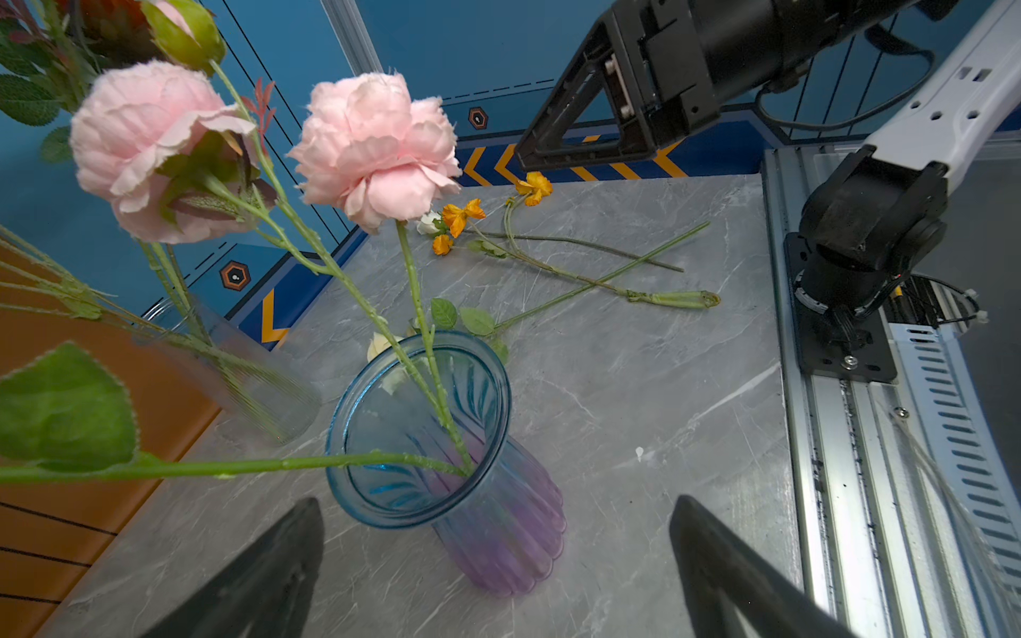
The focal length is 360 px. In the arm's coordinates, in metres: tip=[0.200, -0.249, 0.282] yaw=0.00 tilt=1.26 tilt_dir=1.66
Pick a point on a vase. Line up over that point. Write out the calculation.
Vase: pixel (246, 377)
Where the gripper would land: (587, 633)
Error right in the picture ≈ -0.352 m
Error up in the picture ≈ 0.221 m
Picture right, in the arm's axes = (cos(yaw), sin(yaw)) = (cos(0.00), sin(0.00)) = (1.000, 0.000)
Picture up, in the arm's axes = (-sin(yaw), cos(yaw)) = (0.000, 1.000)
Move = error right · picture right + error up · picture up = -0.352 · (1.000, 0.000) + 0.221 · (0.000, 1.000) = (-0.352, 0.221) m
Goal = tip + move = (0.200, -0.249) + (-0.352, 0.221) = (-0.152, -0.028) m
Distance to move = √((-0.352)² + 0.221²) = 0.416 m
Already lined up (within 0.02 m)? 0.416 ≥ 0.02, so no
